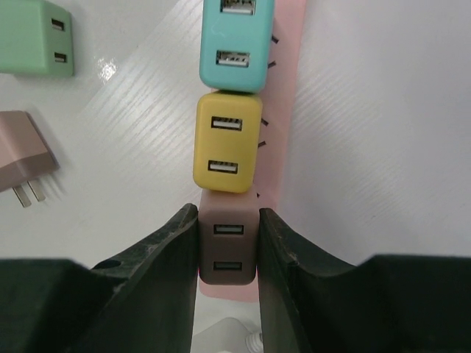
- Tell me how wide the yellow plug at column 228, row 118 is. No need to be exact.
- 25 mm.
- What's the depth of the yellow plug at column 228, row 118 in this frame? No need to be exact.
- 116 mm.
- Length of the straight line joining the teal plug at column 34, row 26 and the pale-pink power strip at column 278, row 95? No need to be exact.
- 137 mm.
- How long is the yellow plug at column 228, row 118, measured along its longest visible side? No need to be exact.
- 40 mm.
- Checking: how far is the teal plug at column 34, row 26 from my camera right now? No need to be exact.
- 155 mm.
